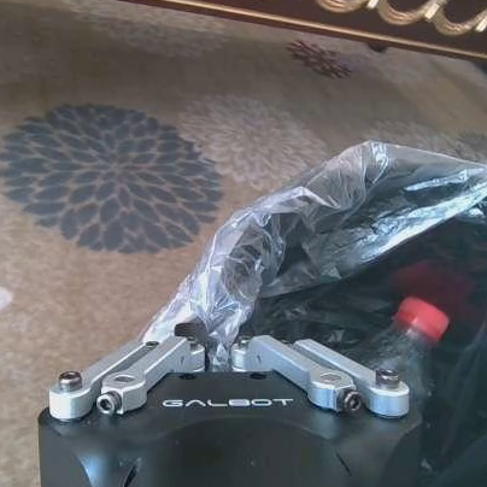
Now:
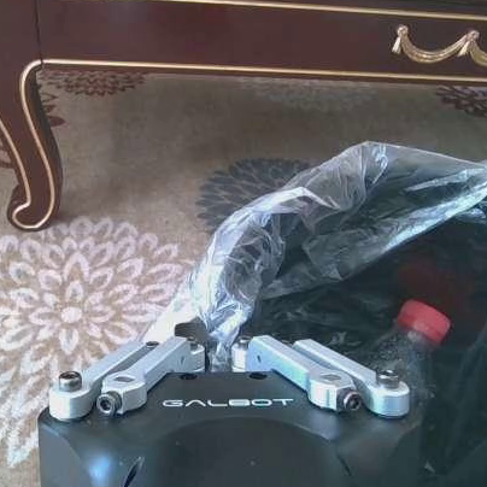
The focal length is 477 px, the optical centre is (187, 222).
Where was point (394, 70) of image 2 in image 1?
[228, 2]
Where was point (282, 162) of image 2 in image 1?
[113, 110]
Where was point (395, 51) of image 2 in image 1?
out of view
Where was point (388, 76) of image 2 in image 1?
[221, 9]
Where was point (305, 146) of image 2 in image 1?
[142, 93]
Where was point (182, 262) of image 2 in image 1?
out of view
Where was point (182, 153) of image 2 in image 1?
out of view
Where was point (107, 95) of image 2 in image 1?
out of view
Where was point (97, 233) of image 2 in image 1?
out of view
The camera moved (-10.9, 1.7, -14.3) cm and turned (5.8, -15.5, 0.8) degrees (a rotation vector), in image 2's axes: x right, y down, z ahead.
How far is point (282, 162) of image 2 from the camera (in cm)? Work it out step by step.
Same point in image 1: (113, 110)
Lens distortion: small
Without the rotation = (113, 110) rotated by (-5.8, 15.5, -0.8) degrees = (242, 161)
Shift in x = 242 - 282 = -40 px
Pixels from centre = 242 - 187 = 55 px
Depth = (focal length * move right - pixels from centre * move ahead) / shift = (477 * (-10.9) - 55 * (-14.3)) / (-40) = (-5199.3 - (-786.5)) / (-40) = -4412.8 / (-40) = 110.3 cm
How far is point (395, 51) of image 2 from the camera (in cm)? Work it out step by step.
Same point in image 1: out of view, so can't triangulate
Depth by eye ~ 70.0 cm
